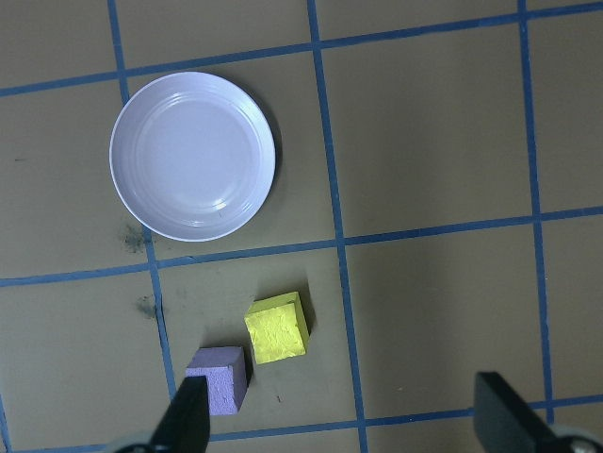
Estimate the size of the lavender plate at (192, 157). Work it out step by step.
Real span: about 20.1 cm
Edge pixels: (192, 72), (192, 242)
Span in the image = 242 - 72 = 170 px
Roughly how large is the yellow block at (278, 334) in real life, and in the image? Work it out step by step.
Real span: about 7.3 cm
Edge pixels: (269, 298), (284, 358)
Span in the image = sqrt((284 - 269)^2 + (358 - 298)^2) = 62 px
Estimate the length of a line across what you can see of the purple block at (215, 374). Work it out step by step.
Real span: about 8.3 cm
Edge pixels: (213, 347), (220, 416)
Span in the image = sqrt((220 - 213)^2 + (416 - 347)^2) = 69 px
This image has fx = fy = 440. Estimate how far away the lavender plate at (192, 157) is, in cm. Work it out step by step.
Distance = focal length * real span / span in the image = 440 * 20.1 / 170 = 52.0 cm
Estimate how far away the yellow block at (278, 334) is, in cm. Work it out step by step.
Distance = focal length * real span / span in the image = 440 * 7.3 / 62 = 51.8 cm
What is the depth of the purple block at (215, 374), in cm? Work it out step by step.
Distance = focal length * real span / span in the image = 440 * 8.3 / 69 = 52.9 cm
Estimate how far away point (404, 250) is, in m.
0.542
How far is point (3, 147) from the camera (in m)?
0.551
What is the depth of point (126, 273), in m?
0.560
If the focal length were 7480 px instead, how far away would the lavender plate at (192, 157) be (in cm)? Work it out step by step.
Distance = focal length * real span / span in the image = 7480 * 20.1 / 170 = 884.4 cm
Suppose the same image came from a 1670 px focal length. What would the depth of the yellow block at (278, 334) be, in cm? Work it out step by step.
Distance = focal length * real span / span in the image = 1670 * 7.3 / 62 = 196.6 cm
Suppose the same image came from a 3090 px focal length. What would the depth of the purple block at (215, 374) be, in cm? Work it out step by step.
Distance = focal length * real span / span in the image = 3090 * 8.3 / 69 = 371.7 cm
